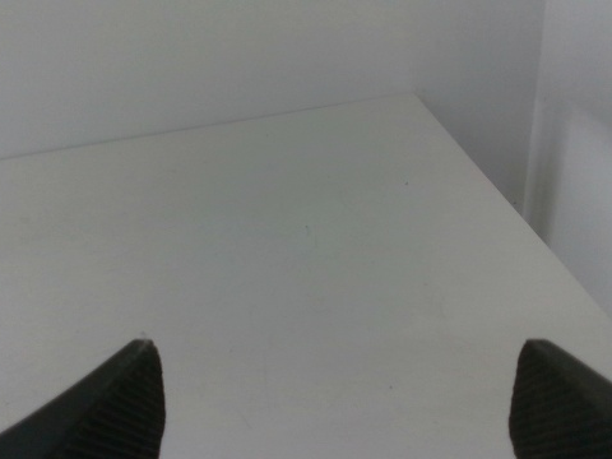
Camera-to-spot at [64, 426] range? Measure in millimetres. Just the number. Answer: 82
From this vantage point, how far off is the spot at [184, 423]? Measure in millimetres. Just the number. Answer: 300
What's the distance to the spot at [80, 216] from the camera position? Measure in millimetres. Just the number. Answer: 493
Estimate the camera's range to the spot at [98, 162]. Measure in millimetres. Just the number. Answer: 579
please estimate depth for the spot at [422, 106]
Measure in millimetres. Just the number. Answer: 618
